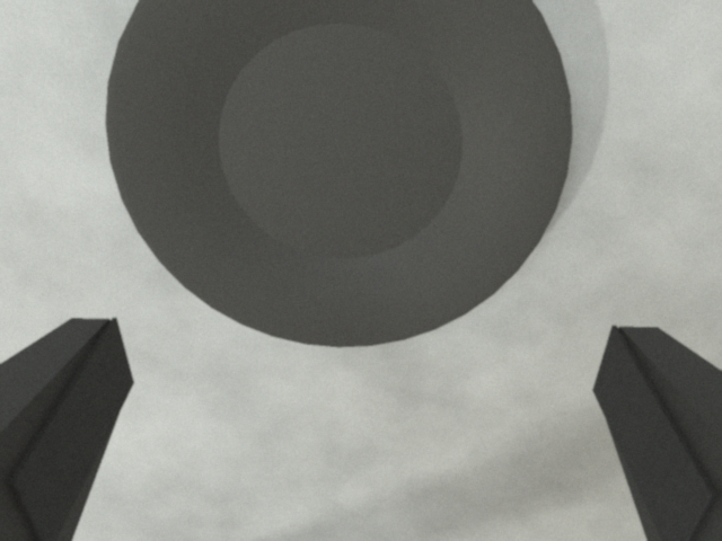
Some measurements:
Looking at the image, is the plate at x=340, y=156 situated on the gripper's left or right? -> Looks like left.
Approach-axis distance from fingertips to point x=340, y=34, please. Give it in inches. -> 5.1 inches forward.
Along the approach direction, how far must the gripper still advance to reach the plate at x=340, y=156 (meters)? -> Roughly 0.128 meters ahead of the tips.
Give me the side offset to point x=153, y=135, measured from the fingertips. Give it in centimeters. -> I'd say 7.6 centimeters to the left.
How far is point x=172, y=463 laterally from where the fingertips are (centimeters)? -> Around 10.7 centimeters to the left.
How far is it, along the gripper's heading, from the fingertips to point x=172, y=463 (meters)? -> Roughly 0.130 meters.
